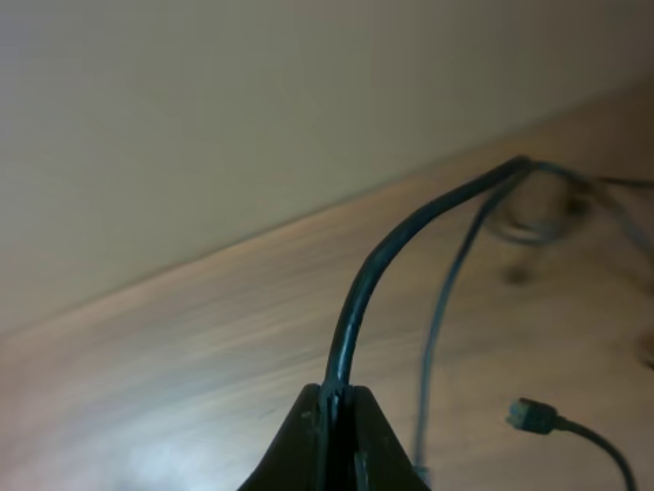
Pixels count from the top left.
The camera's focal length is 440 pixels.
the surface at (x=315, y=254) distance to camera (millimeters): 650
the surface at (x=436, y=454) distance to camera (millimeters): 452
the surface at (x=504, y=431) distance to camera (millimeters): 439
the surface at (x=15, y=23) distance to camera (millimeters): 428
